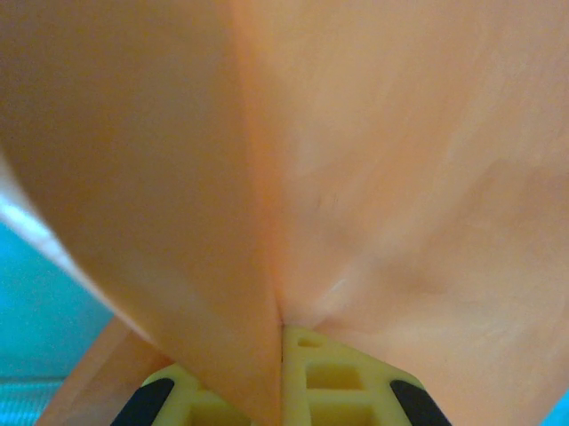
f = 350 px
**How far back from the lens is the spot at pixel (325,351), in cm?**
7.5 centimeters

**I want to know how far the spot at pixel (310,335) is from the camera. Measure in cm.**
8.3 centimeters

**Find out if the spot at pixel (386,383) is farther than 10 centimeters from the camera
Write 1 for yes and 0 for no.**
0

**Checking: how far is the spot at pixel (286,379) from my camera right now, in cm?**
6.5 centimeters

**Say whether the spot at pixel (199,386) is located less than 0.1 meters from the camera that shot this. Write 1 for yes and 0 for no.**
1

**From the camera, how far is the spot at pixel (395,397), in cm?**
5.9 centimeters

